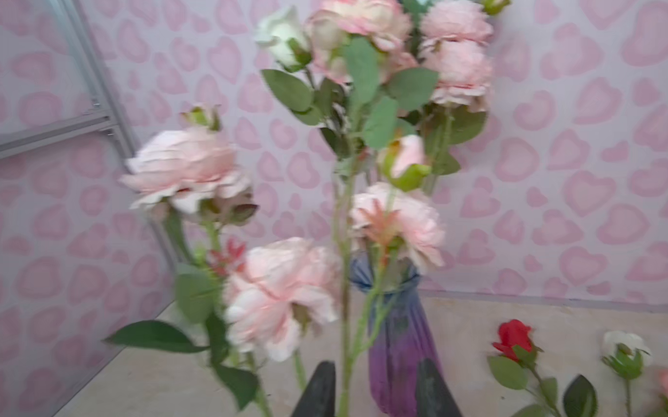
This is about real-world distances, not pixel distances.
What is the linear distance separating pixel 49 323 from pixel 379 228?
75.6cm

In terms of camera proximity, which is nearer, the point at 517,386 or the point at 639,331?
the point at 517,386

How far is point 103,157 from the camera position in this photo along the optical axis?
758 mm

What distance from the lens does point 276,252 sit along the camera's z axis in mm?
212

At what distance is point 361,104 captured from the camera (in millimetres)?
230

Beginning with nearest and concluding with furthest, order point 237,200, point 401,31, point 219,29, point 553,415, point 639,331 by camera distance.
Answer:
point 401,31 → point 237,200 → point 553,415 → point 639,331 → point 219,29

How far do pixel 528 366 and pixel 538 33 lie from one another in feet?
1.440

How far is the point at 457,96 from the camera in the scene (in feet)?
0.954

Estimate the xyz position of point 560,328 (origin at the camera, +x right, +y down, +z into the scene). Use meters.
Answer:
(0.369, 0.182, 0.498)

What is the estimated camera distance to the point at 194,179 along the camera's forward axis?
222mm

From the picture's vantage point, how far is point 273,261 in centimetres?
20.4

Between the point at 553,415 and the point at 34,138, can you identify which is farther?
the point at 34,138

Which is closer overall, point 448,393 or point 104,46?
point 448,393

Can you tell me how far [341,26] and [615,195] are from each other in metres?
0.505

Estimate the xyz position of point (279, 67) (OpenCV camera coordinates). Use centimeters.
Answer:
(-9.4, -23.7, 59.0)

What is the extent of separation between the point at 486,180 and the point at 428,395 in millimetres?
517

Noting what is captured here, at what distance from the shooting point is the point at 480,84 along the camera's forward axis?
0.936ft

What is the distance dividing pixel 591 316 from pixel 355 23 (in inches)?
22.69

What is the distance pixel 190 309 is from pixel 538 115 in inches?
19.73

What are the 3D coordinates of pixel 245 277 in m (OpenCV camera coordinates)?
(-0.053, 0.039, 0.213)

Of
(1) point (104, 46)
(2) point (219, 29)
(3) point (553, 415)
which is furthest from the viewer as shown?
(1) point (104, 46)

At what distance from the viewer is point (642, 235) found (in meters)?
0.467

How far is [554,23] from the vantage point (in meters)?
0.402
